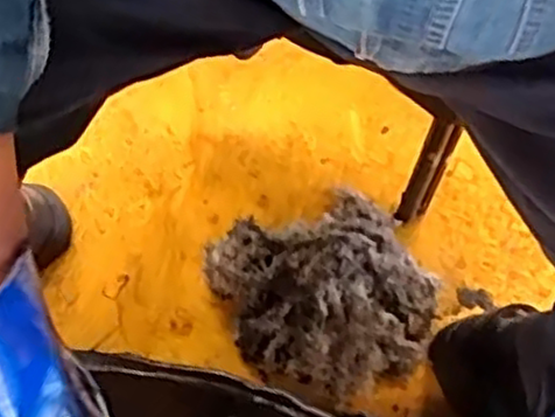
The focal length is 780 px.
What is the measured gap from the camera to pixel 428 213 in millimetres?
811

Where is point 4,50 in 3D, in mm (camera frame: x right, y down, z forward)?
(-109, -63, 304)

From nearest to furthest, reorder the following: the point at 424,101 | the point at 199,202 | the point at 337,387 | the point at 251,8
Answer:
1. the point at 251,8
2. the point at 424,101
3. the point at 337,387
4. the point at 199,202

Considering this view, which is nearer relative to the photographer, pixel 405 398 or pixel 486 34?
pixel 486 34

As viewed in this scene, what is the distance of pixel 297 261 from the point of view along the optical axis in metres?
0.723

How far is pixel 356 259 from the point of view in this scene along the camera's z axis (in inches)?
27.98

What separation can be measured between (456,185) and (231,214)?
240 millimetres

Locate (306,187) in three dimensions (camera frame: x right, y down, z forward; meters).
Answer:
(0.029, -0.022, 0.807)

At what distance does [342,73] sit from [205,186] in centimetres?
19.4

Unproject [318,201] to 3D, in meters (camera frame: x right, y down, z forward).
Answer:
(0.043, -0.007, 0.803)

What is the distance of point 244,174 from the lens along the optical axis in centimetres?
80.8

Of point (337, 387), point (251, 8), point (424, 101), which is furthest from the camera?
point (337, 387)

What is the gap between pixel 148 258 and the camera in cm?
77.2

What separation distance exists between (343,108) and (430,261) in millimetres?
187

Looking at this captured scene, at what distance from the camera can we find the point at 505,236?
0.817m

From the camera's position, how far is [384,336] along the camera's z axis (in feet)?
2.388

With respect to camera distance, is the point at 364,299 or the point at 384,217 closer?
the point at 364,299

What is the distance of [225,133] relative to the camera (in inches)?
32.06

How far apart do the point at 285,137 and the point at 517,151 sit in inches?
16.03

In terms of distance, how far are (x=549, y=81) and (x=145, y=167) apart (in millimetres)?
470

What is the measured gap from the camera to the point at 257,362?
73.5cm

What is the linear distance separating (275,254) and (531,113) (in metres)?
0.352

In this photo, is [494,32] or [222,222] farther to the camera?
[222,222]
